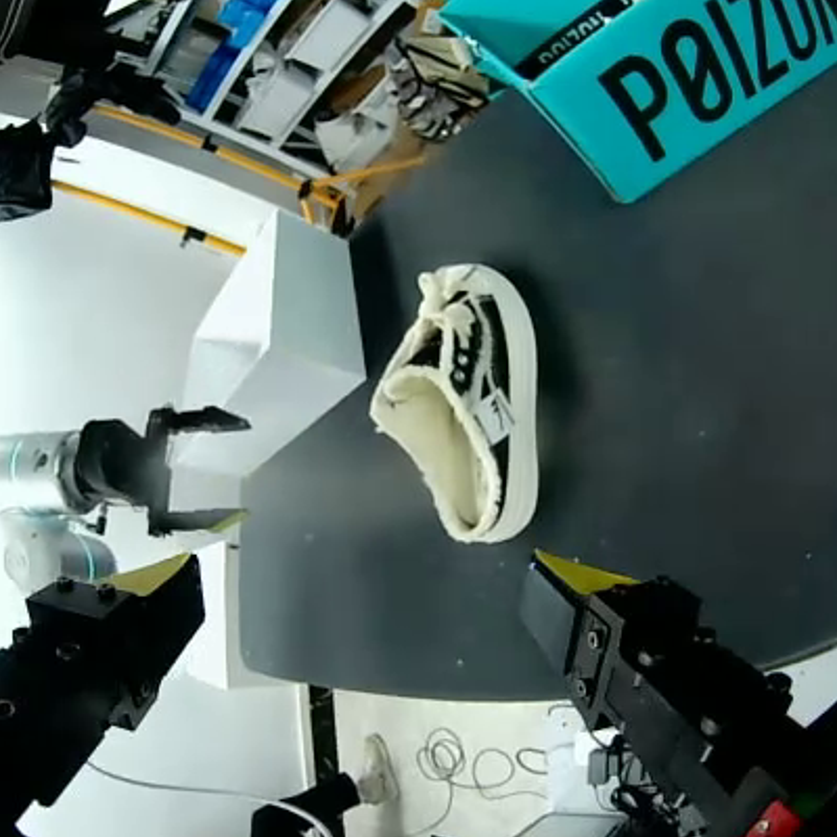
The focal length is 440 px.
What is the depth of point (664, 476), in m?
0.25
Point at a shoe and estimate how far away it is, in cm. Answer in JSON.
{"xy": [465, 394], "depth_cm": 31.7}
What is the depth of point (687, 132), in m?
0.23
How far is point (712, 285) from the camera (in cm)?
24.3
